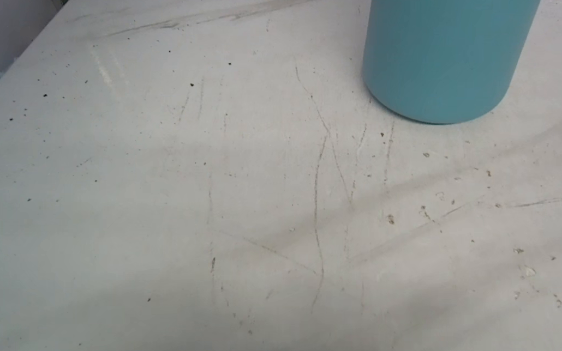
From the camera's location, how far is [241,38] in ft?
1.056

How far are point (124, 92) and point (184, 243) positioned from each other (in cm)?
14.5

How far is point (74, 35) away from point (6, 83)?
7.2 centimetres

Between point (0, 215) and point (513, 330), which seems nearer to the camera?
point (513, 330)

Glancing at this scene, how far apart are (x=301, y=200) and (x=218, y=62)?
150 millimetres

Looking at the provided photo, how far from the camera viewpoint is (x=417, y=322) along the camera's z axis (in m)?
0.160

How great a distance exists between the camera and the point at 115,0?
0.393 m

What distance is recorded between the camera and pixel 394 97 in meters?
0.231

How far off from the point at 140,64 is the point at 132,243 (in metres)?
0.166

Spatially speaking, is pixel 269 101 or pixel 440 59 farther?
pixel 269 101

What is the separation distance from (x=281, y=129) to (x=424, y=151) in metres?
0.093

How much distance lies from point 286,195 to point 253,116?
0.069m

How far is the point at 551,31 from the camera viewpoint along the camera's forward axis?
0.962 feet

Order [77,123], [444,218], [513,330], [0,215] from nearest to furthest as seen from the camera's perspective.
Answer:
[513,330] < [444,218] < [0,215] < [77,123]

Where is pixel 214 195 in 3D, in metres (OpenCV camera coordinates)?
(-0.037, 0.011, 0.216)

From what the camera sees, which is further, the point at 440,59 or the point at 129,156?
the point at 129,156

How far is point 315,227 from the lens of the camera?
195mm

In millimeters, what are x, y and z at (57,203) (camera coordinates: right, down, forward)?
(-128, 15, 226)

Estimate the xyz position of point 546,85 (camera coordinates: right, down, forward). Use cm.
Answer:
(19.4, -6.1, 25.0)

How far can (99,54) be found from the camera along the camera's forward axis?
32.9cm

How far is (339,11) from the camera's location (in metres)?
0.341

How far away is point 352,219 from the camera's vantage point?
196mm

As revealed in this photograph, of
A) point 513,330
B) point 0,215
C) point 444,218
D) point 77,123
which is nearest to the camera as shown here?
point 513,330
